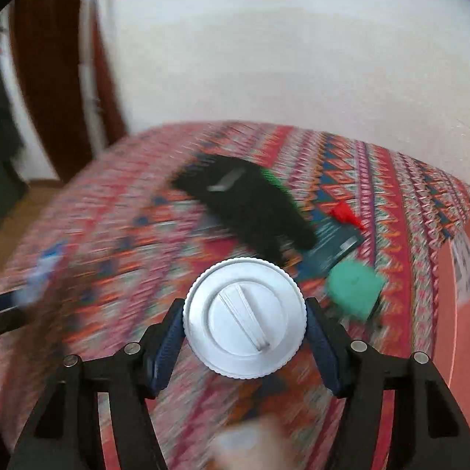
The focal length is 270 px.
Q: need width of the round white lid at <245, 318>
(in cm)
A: About 4.5 centimetres across.
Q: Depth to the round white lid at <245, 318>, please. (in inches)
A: Depth: 3.7 inches.
